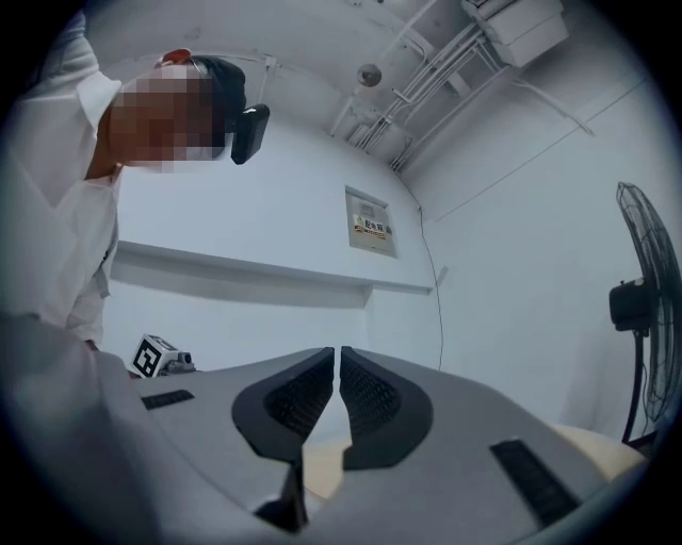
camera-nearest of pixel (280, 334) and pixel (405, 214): Pixel (280, 334).
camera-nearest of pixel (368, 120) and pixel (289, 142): Pixel (289, 142).
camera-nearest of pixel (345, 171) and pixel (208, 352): Pixel (208, 352).
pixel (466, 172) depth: 1.147 meters.
